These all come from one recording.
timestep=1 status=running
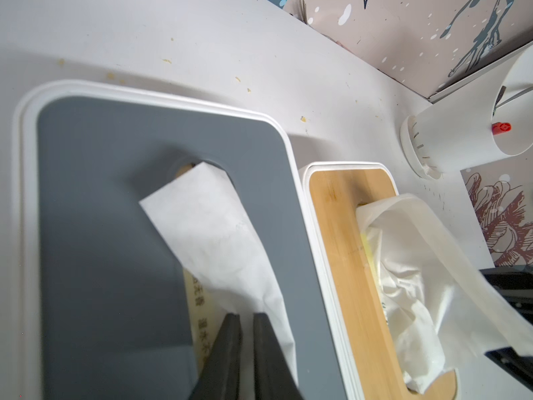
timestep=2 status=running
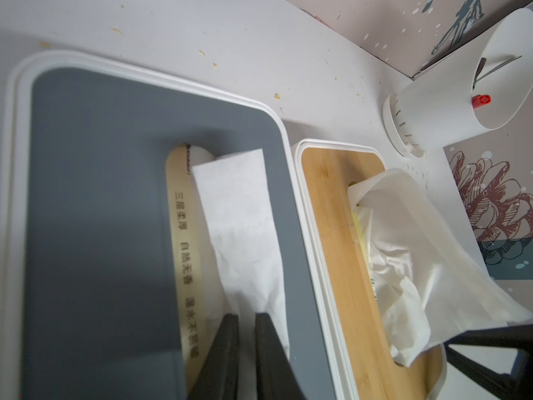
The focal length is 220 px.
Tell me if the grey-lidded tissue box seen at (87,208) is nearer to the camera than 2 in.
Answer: no
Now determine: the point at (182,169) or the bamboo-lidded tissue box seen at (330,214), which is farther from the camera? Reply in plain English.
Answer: For the point at (182,169) versus the bamboo-lidded tissue box seen at (330,214), the deeper object is the bamboo-lidded tissue box seen at (330,214).
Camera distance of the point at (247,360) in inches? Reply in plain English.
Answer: The point at (247,360) is at a depth of 3.4 in.
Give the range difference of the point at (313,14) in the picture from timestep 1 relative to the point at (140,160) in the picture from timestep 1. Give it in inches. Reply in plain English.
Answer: The depth of the point at (313,14) in the picture from timestep 1 exceeds that of the point at (140,160) in the picture from timestep 1 by 10.4 in.
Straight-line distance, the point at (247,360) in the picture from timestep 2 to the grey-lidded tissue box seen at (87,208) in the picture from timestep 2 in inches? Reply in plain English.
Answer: The vector from the point at (247,360) in the picture from timestep 2 to the grey-lidded tissue box seen at (87,208) in the picture from timestep 2 has a length of 3.3 in.
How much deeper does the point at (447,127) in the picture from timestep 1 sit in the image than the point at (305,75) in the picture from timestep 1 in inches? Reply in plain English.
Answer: The depth of the point at (447,127) in the picture from timestep 1 exceeds that of the point at (305,75) in the picture from timestep 1 by 2.8 in.
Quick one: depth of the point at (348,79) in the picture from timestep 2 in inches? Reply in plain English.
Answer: In camera coordinates, the point at (348,79) in the picture from timestep 2 has a depth of 14.4 in.
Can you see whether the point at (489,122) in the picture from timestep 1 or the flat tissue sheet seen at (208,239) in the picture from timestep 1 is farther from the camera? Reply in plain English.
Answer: Checking the point at (489,122) in the picture from timestep 1 against the flat tissue sheet seen at (208,239) in the picture from timestep 1, the farther from the camera turns out to be the point at (489,122) in the picture from timestep 1.
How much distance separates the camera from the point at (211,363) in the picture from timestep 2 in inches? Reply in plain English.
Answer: Along the camera's viewing axis, the point at (211,363) in the picture from timestep 2 is 2.6 in out.
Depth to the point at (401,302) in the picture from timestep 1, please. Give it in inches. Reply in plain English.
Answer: The camera sees the point at (401,302) in the picture from timestep 1 at a depth of 6.6 in.
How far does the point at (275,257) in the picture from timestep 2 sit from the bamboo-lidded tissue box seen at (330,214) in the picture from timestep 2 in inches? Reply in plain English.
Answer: In the real scene, the bamboo-lidded tissue box seen at (330,214) in the picture from timestep 2 and the point at (275,257) in the picture from timestep 2 are separated by 2.3 in, point to point.
